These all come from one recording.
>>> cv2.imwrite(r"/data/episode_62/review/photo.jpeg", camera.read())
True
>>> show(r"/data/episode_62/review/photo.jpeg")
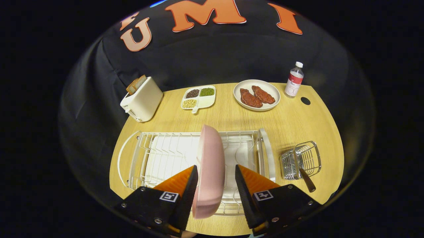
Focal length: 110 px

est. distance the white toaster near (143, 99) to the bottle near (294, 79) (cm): 61.3
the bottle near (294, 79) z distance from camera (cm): 30.2
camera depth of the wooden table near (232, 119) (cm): 36.8
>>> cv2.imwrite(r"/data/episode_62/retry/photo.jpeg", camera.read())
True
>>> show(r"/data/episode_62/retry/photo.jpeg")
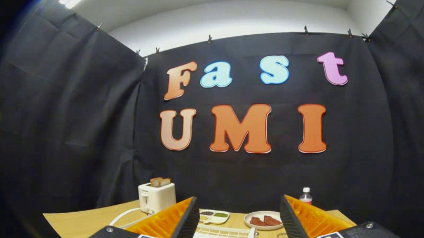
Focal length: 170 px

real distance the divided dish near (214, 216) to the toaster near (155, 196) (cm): 27.9
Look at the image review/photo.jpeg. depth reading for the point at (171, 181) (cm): 9.4
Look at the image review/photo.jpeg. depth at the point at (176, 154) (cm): 31.0
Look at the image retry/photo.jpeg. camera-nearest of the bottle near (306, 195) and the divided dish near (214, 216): bottle
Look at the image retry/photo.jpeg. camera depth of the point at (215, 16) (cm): 170.9
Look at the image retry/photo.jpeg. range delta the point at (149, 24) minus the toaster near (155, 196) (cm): 136.1
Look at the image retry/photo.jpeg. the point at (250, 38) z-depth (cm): 111.2
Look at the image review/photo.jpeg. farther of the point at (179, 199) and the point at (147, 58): point at (147, 58)
